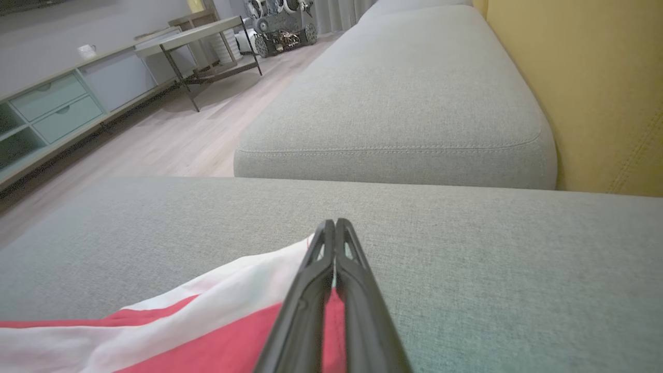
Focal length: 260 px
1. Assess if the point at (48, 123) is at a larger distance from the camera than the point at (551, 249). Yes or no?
Yes
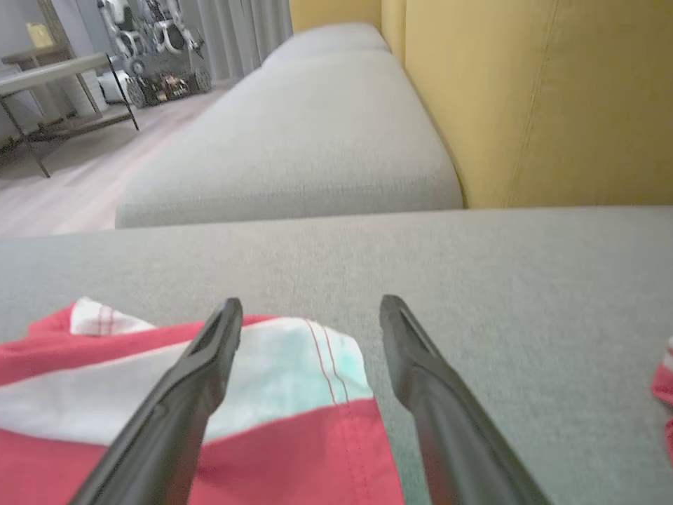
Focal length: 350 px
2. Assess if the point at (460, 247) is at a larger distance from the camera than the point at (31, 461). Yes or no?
Yes
